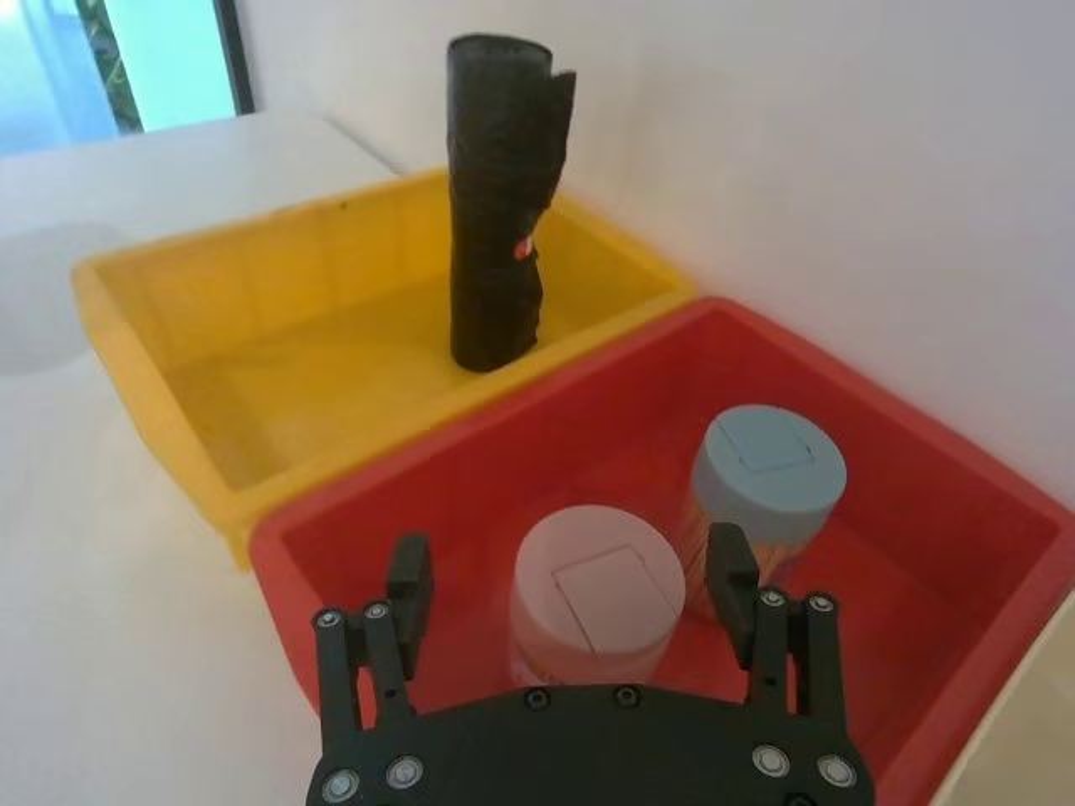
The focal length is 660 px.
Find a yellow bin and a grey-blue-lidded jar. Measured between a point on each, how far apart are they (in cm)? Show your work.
Yellow bin: at (271, 345), depth ≈ 38.5 cm
Grey-blue-lidded jar: at (770, 471), depth ≈ 20.7 cm
Offset across the image ≈ 23.4 cm
Depth offset = 38.5 − 20.7 = 17.8 cm
Straight-line distance = √(offset across the image² + depth offset²) = √(23.4² + 17.8²) = 29.4 cm
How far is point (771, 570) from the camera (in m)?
0.226
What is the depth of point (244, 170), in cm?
54.8
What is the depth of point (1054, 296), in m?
0.223
